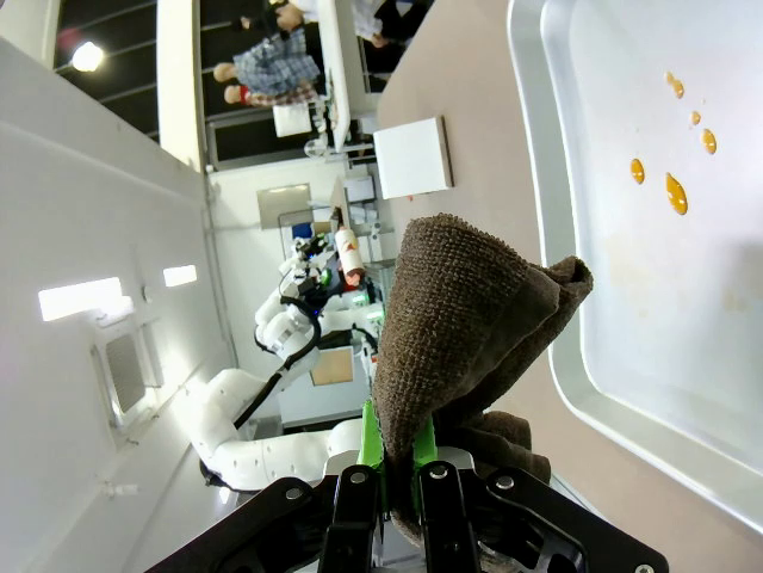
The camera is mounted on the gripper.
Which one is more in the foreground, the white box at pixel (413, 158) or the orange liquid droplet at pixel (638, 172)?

the orange liquid droplet

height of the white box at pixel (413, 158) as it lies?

3.3 in

